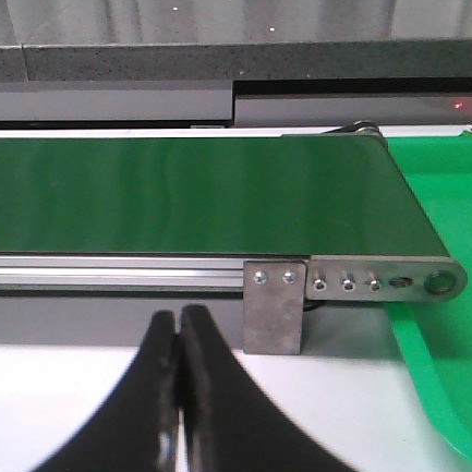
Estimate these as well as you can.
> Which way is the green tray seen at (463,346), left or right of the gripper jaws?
Right.
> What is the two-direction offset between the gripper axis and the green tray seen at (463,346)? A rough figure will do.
Right 16 centimetres and down 12 centimetres.
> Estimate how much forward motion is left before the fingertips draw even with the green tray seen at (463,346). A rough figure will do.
Approximately 17 centimetres.
